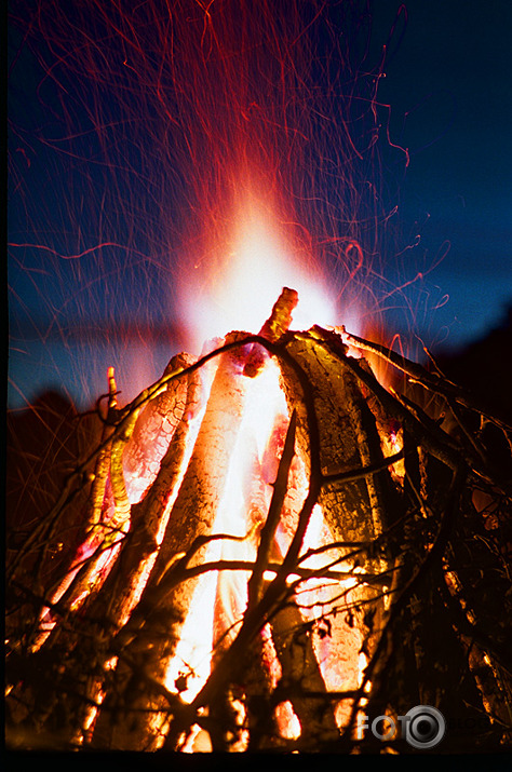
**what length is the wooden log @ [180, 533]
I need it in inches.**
35.4 in.

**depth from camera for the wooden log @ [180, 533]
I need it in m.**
1.859 m.

